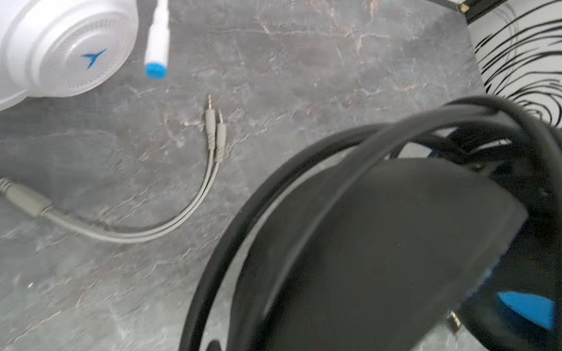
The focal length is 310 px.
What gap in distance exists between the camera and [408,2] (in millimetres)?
501

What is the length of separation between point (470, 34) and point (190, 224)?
0.642m

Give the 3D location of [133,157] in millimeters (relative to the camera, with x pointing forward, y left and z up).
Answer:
(234, 119, 13)

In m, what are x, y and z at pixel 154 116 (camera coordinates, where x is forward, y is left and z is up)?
(0.250, 0.108, 0.047)

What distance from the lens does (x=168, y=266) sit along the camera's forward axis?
0.231 metres

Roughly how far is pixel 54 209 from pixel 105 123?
0.232ft

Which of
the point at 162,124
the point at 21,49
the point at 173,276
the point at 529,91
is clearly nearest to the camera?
the point at 21,49

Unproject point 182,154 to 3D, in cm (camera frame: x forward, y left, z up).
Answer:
(25.7, 8.6, 1.7)

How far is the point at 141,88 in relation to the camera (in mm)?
249

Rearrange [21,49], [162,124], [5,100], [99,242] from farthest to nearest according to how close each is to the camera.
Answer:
[162,124] → [99,242] → [5,100] → [21,49]

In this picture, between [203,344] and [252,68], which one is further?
[252,68]

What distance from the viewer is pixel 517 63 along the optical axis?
0.588 meters

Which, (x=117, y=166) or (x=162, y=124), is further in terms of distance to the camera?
(x=162, y=124)

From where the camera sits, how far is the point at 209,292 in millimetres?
86

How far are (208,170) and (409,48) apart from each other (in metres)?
0.359

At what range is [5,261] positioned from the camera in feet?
0.576

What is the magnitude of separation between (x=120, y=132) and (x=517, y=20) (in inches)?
25.91

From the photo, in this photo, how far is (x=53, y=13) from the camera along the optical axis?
0.473 feet

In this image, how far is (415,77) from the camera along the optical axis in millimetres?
468

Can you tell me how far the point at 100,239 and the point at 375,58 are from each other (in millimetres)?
379

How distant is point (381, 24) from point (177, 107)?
32.4cm

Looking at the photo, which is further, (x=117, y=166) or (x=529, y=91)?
(x=529, y=91)

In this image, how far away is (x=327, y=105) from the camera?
0.364m
